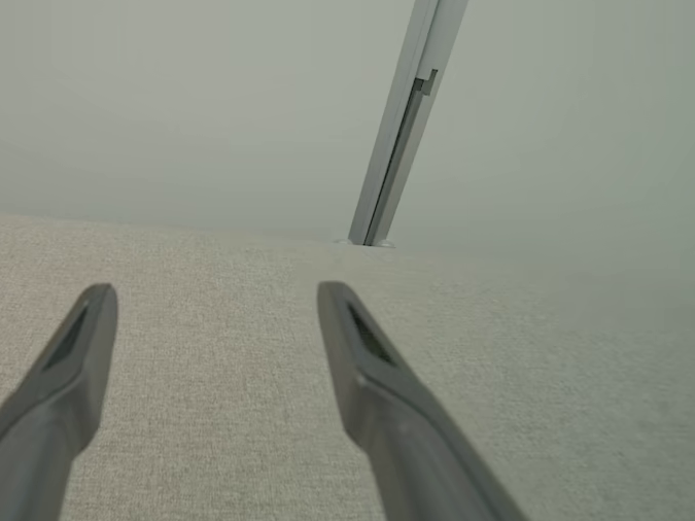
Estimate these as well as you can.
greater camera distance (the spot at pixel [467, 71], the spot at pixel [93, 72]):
the spot at pixel [467, 71]
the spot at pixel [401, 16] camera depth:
682mm
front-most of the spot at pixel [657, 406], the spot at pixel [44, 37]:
the spot at pixel [657, 406]
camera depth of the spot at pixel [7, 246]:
343mm
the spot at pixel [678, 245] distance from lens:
983mm
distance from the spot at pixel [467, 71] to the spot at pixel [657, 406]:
524mm
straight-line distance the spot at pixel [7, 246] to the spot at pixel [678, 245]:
1032mm
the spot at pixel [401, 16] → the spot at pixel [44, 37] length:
458mm
